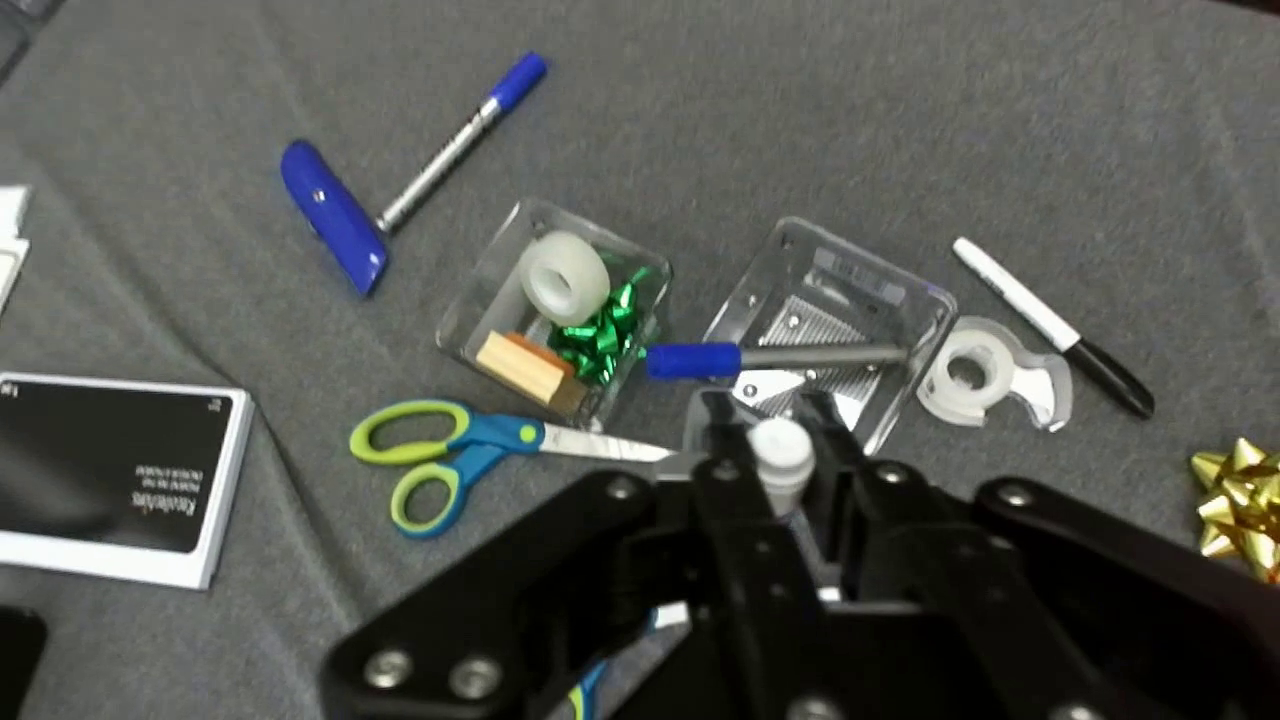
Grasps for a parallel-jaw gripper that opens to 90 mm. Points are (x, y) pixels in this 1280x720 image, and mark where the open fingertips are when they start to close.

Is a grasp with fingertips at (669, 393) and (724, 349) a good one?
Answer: No

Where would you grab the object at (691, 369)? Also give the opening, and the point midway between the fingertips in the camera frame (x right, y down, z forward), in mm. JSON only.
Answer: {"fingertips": [[693, 337], [701, 405]], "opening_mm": 37, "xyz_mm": [30, 4, 378]}

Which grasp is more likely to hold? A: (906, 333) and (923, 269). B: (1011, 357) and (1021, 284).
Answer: A

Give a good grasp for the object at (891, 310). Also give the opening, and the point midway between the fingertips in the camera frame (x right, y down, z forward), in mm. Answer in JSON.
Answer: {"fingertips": [[870, 315], [909, 253]], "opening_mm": 43, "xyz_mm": [141, -45, 413]}

